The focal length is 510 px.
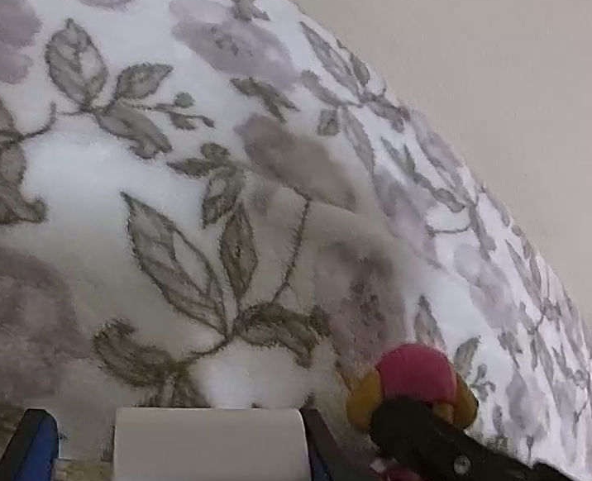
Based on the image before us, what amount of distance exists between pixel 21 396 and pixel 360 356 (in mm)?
137

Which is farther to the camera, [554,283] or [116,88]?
[554,283]

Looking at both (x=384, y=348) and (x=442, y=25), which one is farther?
(x=442, y=25)

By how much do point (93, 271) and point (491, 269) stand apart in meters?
0.27

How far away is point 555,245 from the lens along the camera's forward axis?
415 millimetres

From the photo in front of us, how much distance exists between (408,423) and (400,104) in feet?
0.82

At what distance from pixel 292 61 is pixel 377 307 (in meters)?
0.15

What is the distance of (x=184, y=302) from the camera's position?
165mm

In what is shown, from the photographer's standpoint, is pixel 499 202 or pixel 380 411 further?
pixel 499 202

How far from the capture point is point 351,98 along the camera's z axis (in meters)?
0.30

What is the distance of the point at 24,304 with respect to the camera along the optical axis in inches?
5.05

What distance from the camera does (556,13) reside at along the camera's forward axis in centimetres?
30.0

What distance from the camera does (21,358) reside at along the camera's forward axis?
0.12 m

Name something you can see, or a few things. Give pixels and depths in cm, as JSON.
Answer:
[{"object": "white plug", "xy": [207, 480], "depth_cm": 9.2}]

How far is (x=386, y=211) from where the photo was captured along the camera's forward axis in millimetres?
269

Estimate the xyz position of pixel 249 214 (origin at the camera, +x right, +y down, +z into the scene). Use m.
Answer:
(-0.018, -0.010, 0.201)

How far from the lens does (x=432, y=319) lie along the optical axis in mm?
255

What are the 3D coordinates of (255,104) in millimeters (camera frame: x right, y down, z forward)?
(-17, -66, 241)
